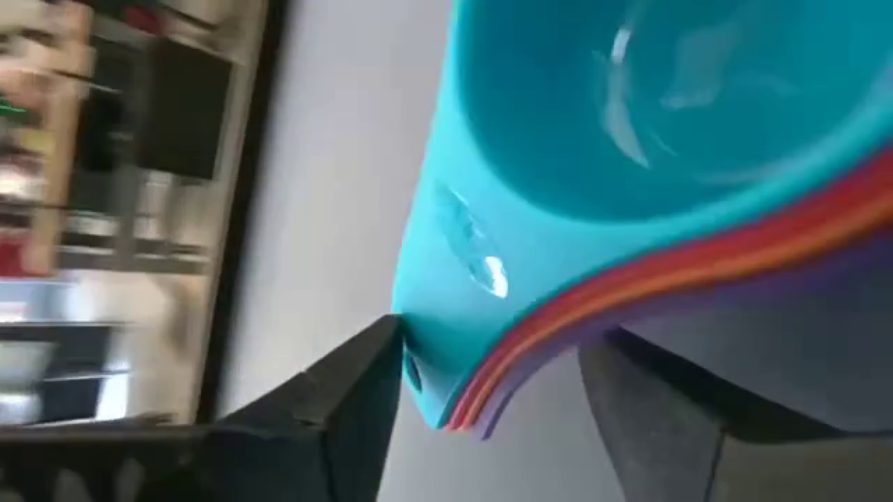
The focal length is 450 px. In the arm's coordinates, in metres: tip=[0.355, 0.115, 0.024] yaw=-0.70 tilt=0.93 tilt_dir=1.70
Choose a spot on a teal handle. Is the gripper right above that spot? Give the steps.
Teal handle: at (419, 366)
Going straight down, the gripper lands at: (492, 334)
Error right in the picture ≈ -0.008 m
Error up in the picture ≈ -0.008 m
Picture right, in the arm's axes = (cos(yaw), sin(yaw)) = (cos(-0.70), sin(-0.70)) = (0.765, -0.644)
Picture up, in the arm's axes = (-sin(yaw), cos(yaw)) = (0.644, 0.765)
Move = error right × picture right + error up × picture up = -0.008 × (0.765, -0.644) + (-0.008) × (0.644, 0.765) = (-0.011, -0.001) m
New position = tip + move = (0.355, 0.115) + (-0.011, -0.001) = (0.344, 0.114) m
Length of the move = √((-0.011)² + (-0.001)²) = 0.011 m
Lined up (within 0.02 m)? 0.011 < 0.02, so yes
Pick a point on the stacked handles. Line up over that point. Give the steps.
Stacked handles: at (461, 398)
Going straight down, the gripper lands at: (492, 334)
Error right in the picture ≈ 0.003 m
Error up in the picture ≈ -0.014 m
Picture right, in the arm's axes = (cos(yaw), sin(yaw)) = (cos(-0.70), sin(-0.70)) = (0.765, -0.644)
Picture up, in the arm's axes = (-sin(yaw), cos(yaw)) = (0.644, 0.765)
Move = error right × picture right + error up × picture up = 0.003 × (0.765, -0.644) + (-0.014) × (0.644, 0.765) = (-0.007, -0.013) m
New position = tip + move = (0.355, 0.115) + (-0.007, -0.013) = (0.348, 0.102) m
Length of the move = √((-0.007)² + (-0.013)²) = 0.015 m
Lined up before moving (within 0.02 m)? 0.015 < 0.02, so yes
